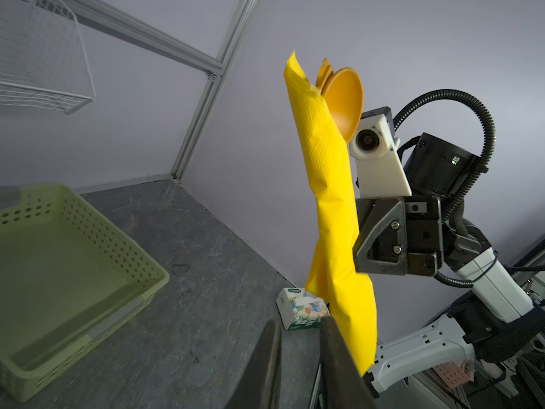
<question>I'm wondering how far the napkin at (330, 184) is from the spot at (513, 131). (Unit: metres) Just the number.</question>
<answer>0.692</answer>
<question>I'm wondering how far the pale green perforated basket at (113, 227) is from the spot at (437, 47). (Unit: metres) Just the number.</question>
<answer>0.831</answer>
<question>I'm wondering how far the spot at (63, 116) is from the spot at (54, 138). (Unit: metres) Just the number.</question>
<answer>0.050</answer>
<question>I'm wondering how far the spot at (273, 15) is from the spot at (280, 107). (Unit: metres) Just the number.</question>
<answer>0.240</answer>
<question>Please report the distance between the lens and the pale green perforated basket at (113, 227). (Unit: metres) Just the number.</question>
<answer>0.485</answer>
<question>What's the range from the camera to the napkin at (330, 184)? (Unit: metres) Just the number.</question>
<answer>0.131</answer>
